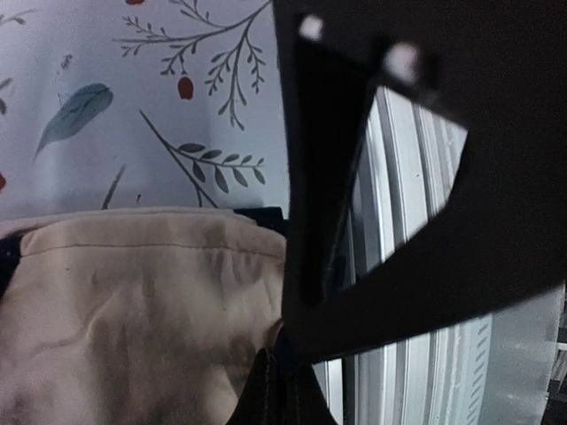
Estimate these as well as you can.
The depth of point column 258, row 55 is 4.2 inches.
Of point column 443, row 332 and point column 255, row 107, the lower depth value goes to point column 255, row 107.
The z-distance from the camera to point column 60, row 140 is 2.9 inches.
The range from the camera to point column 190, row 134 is 3.7 inches.
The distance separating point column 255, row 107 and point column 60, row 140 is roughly 2.6 inches.
